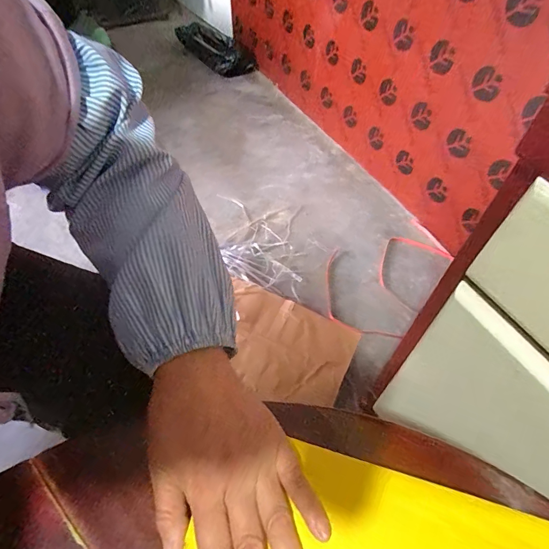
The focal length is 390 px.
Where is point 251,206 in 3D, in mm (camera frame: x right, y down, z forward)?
(-69, -206, 1184)

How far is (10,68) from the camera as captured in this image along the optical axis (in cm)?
22.3

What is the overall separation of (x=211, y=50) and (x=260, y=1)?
0.339 m

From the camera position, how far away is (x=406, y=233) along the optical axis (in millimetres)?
1134

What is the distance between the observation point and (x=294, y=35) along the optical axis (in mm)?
1356

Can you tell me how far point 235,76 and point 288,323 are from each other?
1.168 m

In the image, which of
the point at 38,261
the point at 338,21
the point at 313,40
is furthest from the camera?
the point at 313,40

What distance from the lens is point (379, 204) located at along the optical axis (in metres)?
1.187

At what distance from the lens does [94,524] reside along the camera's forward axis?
0.268 m

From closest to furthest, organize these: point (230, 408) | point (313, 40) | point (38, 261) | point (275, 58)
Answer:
1. point (230, 408)
2. point (38, 261)
3. point (313, 40)
4. point (275, 58)

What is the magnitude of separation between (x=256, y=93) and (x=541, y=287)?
145.0 cm

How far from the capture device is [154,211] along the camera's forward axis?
325mm

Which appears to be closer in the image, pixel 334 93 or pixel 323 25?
pixel 323 25

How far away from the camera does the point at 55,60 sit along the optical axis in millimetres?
257

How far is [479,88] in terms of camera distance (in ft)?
2.739

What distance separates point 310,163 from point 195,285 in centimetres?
108.8

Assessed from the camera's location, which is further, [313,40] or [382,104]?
[313,40]

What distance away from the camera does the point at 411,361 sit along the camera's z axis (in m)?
0.509

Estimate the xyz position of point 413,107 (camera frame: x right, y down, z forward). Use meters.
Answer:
(0.366, -0.440, 1.028)

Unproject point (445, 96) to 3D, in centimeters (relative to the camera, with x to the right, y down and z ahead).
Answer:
(40.4, -42.1, 92.2)

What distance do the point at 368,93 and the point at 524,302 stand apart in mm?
966

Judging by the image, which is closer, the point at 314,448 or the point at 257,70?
the point at 314,448

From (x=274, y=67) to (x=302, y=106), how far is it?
8.25 inches
